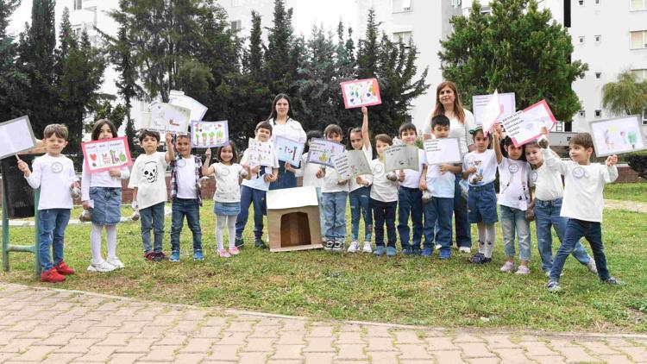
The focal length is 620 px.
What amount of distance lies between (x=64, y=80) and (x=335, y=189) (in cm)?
2099

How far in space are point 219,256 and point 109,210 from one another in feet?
4.62

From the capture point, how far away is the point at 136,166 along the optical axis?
23.0 feet

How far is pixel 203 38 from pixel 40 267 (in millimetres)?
22547

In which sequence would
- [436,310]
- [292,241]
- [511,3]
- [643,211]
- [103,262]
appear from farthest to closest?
[511,3]
[643,211]
[292,241]
[103,262]
[436,310]

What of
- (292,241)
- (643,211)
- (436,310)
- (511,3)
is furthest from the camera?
(511,3)

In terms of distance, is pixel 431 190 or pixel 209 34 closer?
pixel 431 190

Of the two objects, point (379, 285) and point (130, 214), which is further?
point (130, 214)

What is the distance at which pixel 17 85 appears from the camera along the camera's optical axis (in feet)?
80.9

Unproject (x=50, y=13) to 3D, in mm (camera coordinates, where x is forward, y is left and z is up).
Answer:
(26859, 11916, 7360)

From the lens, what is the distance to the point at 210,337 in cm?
441

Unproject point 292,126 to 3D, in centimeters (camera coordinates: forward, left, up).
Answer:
(810, 40, 73)

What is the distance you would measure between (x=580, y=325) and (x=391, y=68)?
25.2 m

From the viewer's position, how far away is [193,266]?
6.77 m

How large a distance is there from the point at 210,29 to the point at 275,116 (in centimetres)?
2169

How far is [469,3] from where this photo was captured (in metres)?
33.1

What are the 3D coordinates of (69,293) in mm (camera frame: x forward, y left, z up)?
(5762, 2378, -1046)

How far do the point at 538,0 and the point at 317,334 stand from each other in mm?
27568

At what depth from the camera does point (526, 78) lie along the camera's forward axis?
24.0m

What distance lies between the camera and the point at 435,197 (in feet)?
23.2

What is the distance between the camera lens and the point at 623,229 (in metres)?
9.80

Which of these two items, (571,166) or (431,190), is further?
(431,190)

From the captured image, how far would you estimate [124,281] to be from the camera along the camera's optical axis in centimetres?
623
